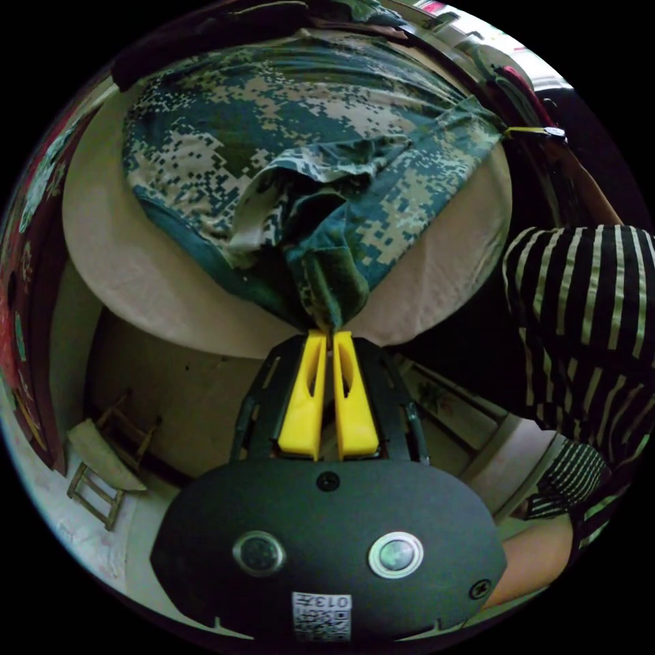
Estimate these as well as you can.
How much distance separates the camera from the surface at (220, 182)? (Unit: centimeters) Spell it out.
=> Fifteen centimetres
Could you figure out which of the surface at (226, 411) and the surface at (318, 503) is farther away?
=> The surface at (226, 411)
Find the distance between the surface at (448, 231) and the camera. (Unit: centimeters) Spell it out.
=> Twenty-five centimetres
